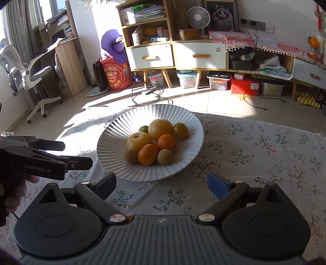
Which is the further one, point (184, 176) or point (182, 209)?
point (184, 176)

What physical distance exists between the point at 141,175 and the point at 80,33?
185.1 cm

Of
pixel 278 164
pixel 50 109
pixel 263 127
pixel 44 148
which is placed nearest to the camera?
pixel 44 148

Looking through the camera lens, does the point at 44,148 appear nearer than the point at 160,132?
Yes

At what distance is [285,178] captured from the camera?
0.199 meters

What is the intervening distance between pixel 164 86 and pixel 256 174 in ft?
3.819

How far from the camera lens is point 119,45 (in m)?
1.065

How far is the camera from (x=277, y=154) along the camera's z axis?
9.48 inches

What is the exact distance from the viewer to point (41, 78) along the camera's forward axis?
1.170 metres

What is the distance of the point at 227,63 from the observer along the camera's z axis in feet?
2.940

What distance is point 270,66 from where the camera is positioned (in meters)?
0.785

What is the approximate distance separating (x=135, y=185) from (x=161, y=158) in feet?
0.230

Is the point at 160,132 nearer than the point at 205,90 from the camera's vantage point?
Yes

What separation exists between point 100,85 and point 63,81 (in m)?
0.611

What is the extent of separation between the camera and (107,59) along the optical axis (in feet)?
3.861

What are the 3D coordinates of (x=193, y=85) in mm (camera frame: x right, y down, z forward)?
(258, -430, 1152)

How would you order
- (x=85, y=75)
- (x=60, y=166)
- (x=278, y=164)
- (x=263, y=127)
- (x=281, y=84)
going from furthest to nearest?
(x=85, y=75) > (x=281, y=84) > (x=263, y=127) > (x=278, y=164) > (x=60, y=166)

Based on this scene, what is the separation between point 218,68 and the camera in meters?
0.947

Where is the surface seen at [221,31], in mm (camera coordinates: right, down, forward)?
(447, -795, 852)

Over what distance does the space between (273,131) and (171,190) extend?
0.271 metres

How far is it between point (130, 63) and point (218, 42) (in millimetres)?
699

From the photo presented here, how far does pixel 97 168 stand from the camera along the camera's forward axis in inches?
11.15

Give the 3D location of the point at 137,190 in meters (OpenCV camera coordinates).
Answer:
(-0.041, 0.087, 0.245)
